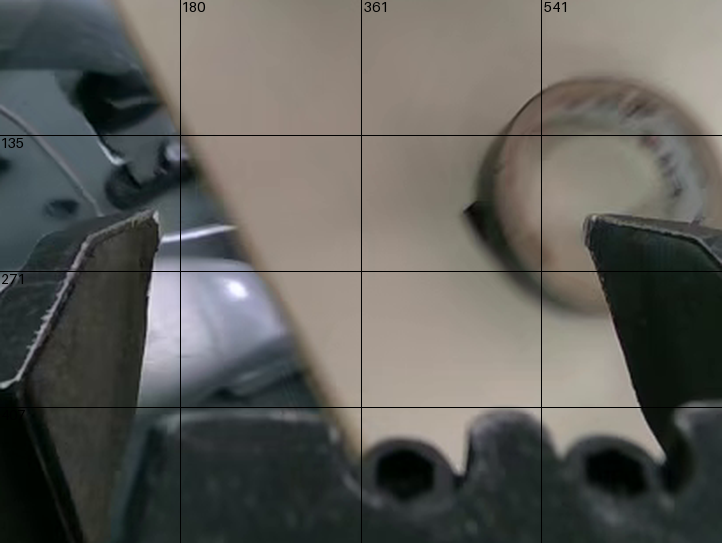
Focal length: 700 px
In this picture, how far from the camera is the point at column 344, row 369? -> About 16.2 centimeters.
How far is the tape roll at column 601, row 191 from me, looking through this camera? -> About 15.6 centimeters.
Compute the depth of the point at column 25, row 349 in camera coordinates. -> About 6.1 centimeters.
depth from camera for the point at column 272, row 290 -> About 16.4 centimeters.
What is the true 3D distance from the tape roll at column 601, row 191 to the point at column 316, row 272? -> About 6.7 centimeters.
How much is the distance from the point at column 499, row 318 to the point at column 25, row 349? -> About 12.0 centimeters.
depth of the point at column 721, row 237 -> About 8.0 centimeters.
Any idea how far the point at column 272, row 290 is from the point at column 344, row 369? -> About 2.5 centimeters.
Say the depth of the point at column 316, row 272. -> About 16.4 centimeters.
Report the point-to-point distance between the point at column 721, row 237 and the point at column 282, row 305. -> About 10.4 centimeters.
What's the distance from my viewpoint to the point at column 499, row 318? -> About 16.3 centimeters.
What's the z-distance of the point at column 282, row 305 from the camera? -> About 16.4 centimeters.
